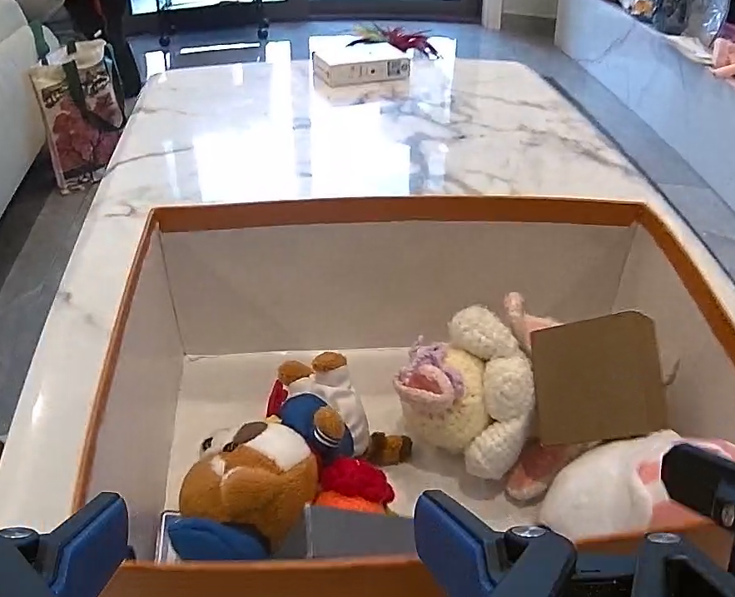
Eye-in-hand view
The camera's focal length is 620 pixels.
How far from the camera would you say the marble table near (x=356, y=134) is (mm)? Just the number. 674
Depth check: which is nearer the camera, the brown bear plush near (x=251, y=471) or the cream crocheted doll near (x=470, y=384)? brown bear plush
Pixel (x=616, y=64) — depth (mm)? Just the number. 2049
